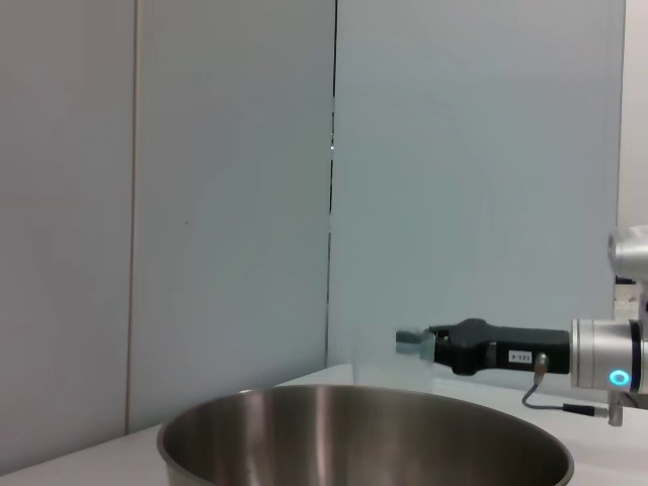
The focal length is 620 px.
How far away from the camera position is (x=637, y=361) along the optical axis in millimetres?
520

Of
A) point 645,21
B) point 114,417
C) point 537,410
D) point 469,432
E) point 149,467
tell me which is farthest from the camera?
point 645,21

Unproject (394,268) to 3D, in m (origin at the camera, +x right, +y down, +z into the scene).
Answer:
(0.111, 0.034, 0.890)

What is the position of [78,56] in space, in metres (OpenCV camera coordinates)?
(-0.206, -0.163, 0.537)

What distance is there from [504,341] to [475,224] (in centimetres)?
29.0

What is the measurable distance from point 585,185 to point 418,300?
0.866ft

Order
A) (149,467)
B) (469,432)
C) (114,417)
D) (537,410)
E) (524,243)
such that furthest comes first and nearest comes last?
(524,243) → (537,410) → (114,417) → (149,467) → (469,432)

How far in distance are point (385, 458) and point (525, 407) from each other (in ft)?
1.20

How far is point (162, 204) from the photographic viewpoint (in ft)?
2.07

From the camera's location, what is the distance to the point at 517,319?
0.80m

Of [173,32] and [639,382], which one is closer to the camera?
[639,382]

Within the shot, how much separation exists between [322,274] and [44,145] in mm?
491

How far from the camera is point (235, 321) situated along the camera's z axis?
74.6cm

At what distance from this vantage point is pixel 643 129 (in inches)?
94.22

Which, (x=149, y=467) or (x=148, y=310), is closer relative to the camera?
(x=149, y=467)

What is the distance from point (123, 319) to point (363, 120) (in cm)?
47.7

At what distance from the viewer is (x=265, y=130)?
0.78 m

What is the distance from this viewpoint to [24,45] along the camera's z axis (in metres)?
0.49

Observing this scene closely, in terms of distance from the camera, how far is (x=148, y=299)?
0.62 metres

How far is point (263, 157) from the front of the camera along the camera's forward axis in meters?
0.78

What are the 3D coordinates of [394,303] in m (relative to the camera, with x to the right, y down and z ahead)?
(0.112, 0.084, 0.892)

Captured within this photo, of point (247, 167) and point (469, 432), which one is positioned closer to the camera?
point (469, 432)

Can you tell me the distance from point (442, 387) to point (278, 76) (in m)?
0.46
